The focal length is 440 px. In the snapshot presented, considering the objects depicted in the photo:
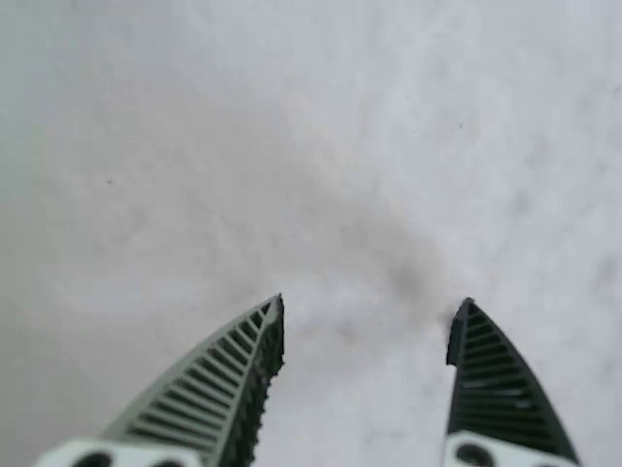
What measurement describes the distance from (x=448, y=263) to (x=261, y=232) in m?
0.056

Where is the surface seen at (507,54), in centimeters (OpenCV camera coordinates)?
(5.2, -4.7, 11.6)

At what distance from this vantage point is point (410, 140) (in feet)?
0.400

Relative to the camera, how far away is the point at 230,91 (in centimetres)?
12.1

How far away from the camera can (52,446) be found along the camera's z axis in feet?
0.497

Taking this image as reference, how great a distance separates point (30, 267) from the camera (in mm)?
136

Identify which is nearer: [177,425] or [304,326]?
[177,425]

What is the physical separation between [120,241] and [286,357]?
2.45 inches

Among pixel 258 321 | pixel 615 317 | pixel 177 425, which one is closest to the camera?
pixel 177 425

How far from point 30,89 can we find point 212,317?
8.3 cm

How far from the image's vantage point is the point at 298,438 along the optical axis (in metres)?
0.146

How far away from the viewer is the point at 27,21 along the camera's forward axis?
11.9 centimetres

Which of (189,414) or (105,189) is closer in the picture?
(189,414)

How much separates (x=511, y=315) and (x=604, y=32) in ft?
0.265

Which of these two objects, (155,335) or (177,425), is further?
(155,335)

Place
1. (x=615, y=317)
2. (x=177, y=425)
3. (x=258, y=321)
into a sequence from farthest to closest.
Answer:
(x=615, y=317) > (x=258, y=321) > (x=177, y=425)

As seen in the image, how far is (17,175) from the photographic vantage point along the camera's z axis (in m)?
0.129

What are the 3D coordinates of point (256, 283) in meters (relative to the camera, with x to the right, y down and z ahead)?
(-0.017, 0.015, 0.134)

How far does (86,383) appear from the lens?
0.145 meters

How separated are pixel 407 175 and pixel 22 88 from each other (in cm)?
11.1

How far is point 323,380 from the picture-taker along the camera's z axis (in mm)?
141

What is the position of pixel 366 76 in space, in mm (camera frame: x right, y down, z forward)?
(15, -42, 119)

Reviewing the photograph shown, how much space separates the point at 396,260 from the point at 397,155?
0.031m
